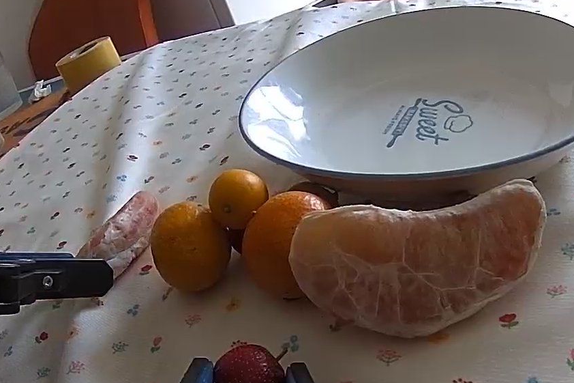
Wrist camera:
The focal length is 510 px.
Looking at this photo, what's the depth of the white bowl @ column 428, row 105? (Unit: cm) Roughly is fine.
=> Roughly 28 centimeters.
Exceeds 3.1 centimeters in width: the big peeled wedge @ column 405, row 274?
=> yes
